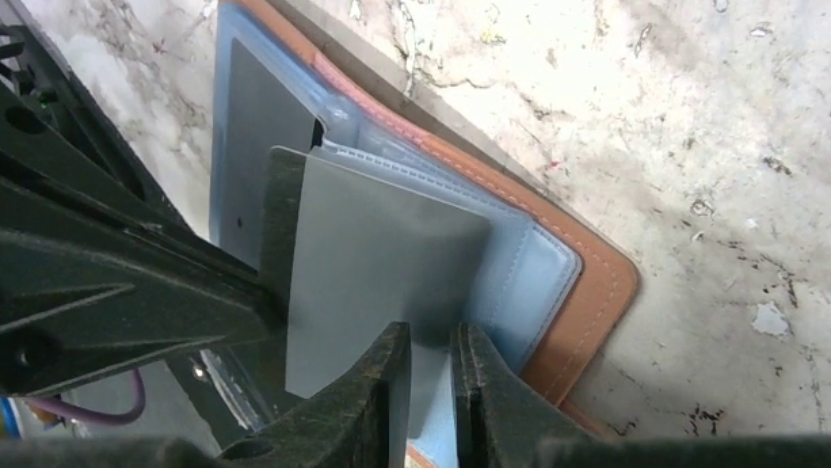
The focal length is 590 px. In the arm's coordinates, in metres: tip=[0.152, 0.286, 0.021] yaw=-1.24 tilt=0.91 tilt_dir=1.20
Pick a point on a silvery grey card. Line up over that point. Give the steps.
Silvery grey card: pixel (385, 258)
Spot straight below the gripper: (437, 333)
Offset right in the picture ~ -0.010 m
Offset up in the picture ~ 0.019 m
Picture right, in the arm's axes = (cos(yaw), sin(yaw)) = (cos(-1.24), sin(-1.24)) = (0.325, -0.946)
Picture up, in the arm's axes = (-sin(yaw), cos(yaw)) = (0.946, 0.325)
Move = offset right * picture right + offset up * picture up = -0.010 * (0.325, -0.946) + 0.019 * (0.946, 0.325) = (0.015, 0.016) m
Target = tip + move = (0.152, 0.286) + (0.015, 0.016) = (0.167, 0.302) m
Distance to move = sqrt(0.015**2 + 0.016**2) = 0.022 m
Lined up before moving (within 0.02 m)? 0.022 >= 0.02, so no
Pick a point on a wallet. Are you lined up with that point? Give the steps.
Wallet: pixel (587, 300)
Spot straight below the gripper: (437, 333)
Offset right in the picture ~ 0.038 m
Offset up in the picture ~ 0.018 m
Picture right, in the arm's axes = (cos(yaw), sin(yaw)) = (cos(-1.24), sin(-1.24)) = (0.325, -0.946)
Picture up, in the arm's axes = (-sin(yaw), cos(yaw)) = (0.946, 0.325)
Move = offset right * picture right + offset up * picture up = 0.038 * (0.325, -0.946) + 0.018 * (0.946, 0.325) = (0.029, -0.030) m
Target = tip + move = (0.152, 0.286) + (0.029, -0.030) = (0.181, 0.256) m
Distance to move = sqrt(0.029**2 + (-0.030)**2) = 0.042 m
Lined up (within 0.02 m)? 0.042 >= 0.02, so no
